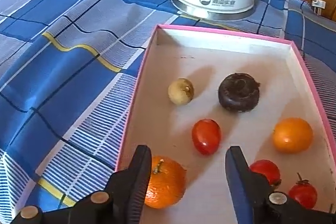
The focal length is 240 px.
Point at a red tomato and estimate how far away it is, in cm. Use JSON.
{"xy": [207, 137], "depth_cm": 19.9}
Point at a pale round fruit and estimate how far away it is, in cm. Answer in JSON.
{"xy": [180, 91], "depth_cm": 23.1}
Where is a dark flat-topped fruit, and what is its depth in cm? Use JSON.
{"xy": [238, 91], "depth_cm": 23.4}
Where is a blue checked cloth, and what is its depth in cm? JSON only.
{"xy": [33, 51], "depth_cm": 26.9}
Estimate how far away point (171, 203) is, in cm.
15.6
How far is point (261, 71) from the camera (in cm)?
29.4
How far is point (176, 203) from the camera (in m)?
0.174
